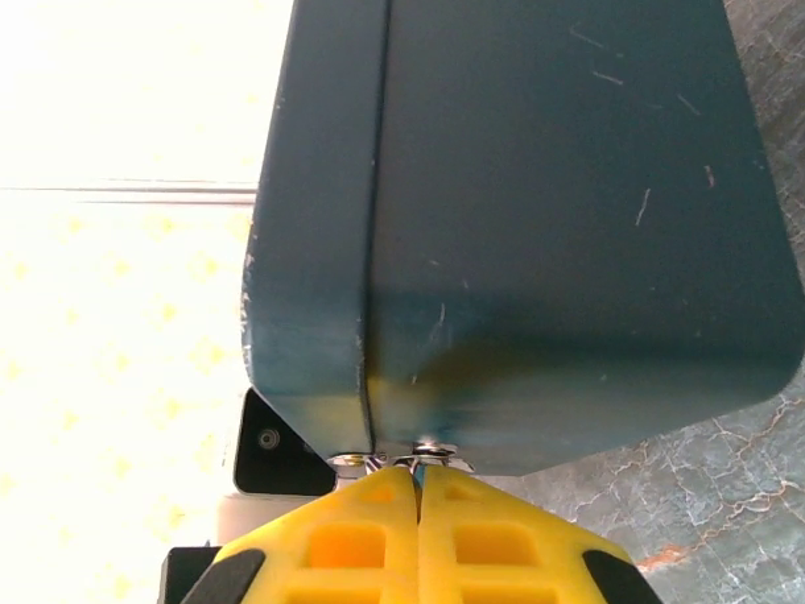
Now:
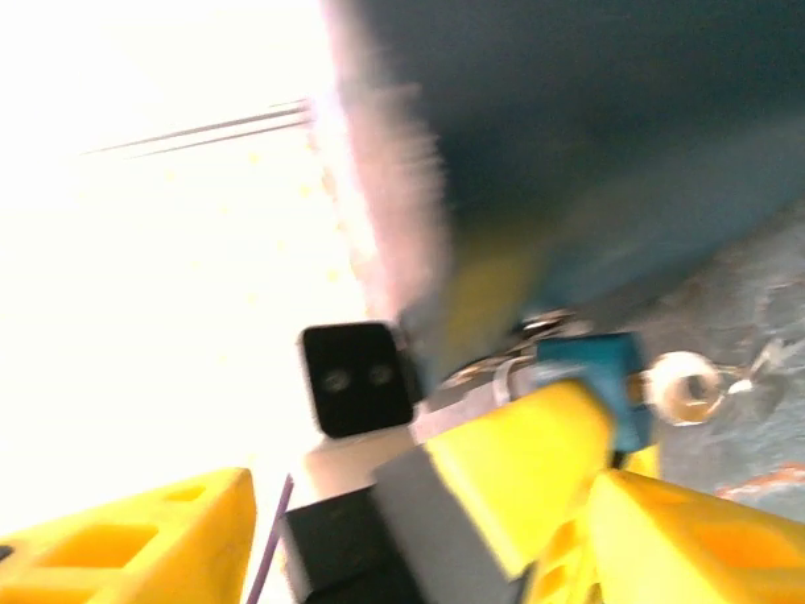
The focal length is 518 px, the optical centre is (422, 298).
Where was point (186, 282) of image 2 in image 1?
[156, 327]
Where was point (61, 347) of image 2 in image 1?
[10, 367]
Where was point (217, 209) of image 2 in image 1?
[203, 264]
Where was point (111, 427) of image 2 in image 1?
[37, 459]
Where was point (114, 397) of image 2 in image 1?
[50, 428]
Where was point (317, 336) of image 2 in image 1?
moved
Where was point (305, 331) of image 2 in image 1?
moved
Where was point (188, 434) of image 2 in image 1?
[116, 480]
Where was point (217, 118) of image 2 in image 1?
[225, 183]
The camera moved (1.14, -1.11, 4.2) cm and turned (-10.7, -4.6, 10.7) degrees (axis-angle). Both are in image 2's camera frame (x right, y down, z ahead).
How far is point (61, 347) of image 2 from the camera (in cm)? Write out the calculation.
Same point in image 1: (10, 367)
Lens distortion: small
Corrected for the turn = (10, 367) rotated by (10.7, 4.6, -10.7) degrees = (90, 335)
Disparity in x = 90 - 61 = 29 px
Pixels from centre = 90 - 422 = -332 px
Depth = (focal length * move right - pixels from centre * move ahead) / disparity = (518 * 1.14 - (-332) * 4.2) / 29 = (590.52 - (-1394.4)) / 29 = 1984.92 / 29 = 68.4 cm
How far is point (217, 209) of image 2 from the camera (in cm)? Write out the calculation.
Same point in image 1: (203, 264)
Lens distortion: small
Corrected for the turn = (203, 264) rotated by (10.7, 4.6, -10.7) degrees = (235, 205)
Disparity in x = 235 - 217 = 18 px
Pixels from centre = 235 - 422 = -187 px
Depth = (focal length * move right - pixels from centre * move ahead) / disparity = (518 * 1.14 - (-187) * 4.2) / 18 = (590.52 - (-785.4)) / 18 = 1375.92 / 18 = 76.4 cm
